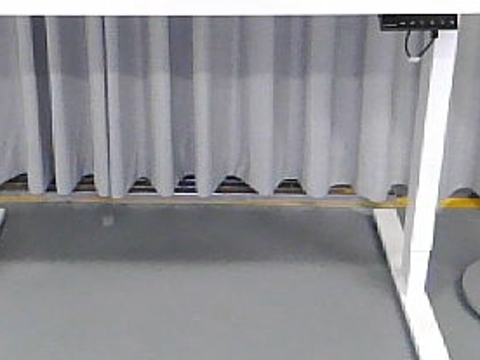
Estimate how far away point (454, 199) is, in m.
2.401
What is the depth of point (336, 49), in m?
2.183
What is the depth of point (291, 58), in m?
2.246
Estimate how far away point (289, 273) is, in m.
2.100
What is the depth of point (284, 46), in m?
2.222
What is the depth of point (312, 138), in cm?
226.6
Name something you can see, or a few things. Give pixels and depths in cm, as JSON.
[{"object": "desk height control panel", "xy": [402, 20], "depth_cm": 139.8}]
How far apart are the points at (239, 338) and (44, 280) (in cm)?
52.4
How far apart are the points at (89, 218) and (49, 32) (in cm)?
53.0
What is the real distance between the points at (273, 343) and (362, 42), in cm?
79.6
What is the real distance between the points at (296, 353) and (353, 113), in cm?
69.9
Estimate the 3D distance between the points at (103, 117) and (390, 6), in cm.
104.5
